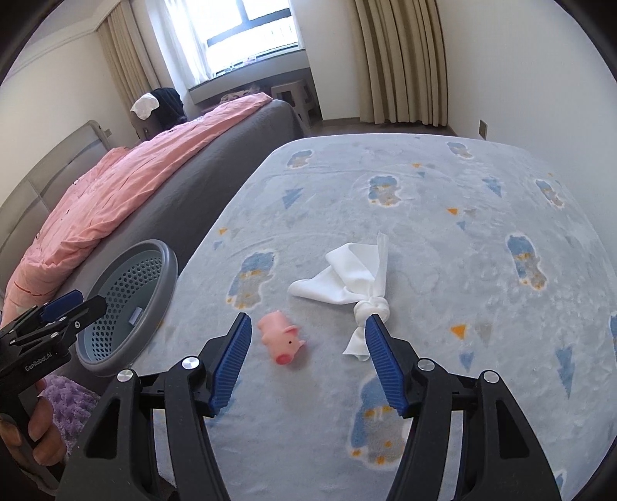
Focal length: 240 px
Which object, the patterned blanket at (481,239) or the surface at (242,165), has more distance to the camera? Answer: The surface at (242,165)
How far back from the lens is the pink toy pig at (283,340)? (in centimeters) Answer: 18cm
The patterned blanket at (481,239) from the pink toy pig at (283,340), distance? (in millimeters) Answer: 254mm
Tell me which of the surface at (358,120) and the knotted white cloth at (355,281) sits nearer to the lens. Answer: The knotted white cloth at (355,281)
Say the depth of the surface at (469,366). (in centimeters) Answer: 15cm
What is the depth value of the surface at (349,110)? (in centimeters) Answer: 169cm
